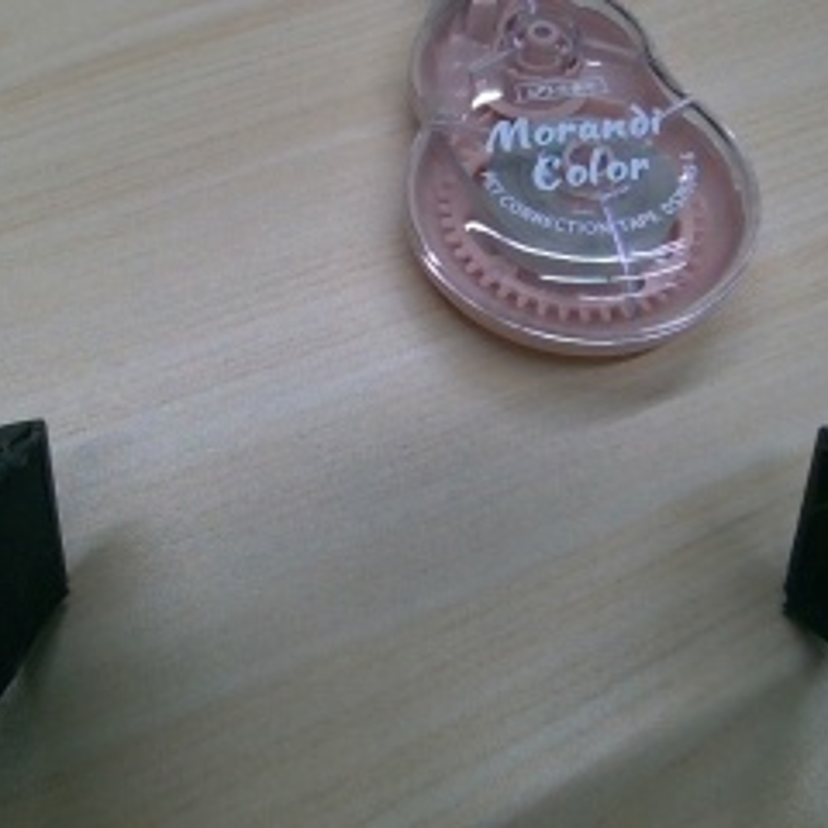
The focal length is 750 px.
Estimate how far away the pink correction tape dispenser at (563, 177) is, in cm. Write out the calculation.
Real size ≈ 5.0 cm
Edges: (412, 177), (750, 177)
Apparent size = 750 − 412 = 338 px
Depth = focal length × real size / apparent size = 750 × 5.0 / 338 = 11.1 cm
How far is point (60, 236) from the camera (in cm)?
12.1
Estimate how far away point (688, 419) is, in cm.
10.6
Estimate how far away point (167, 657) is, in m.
0.092
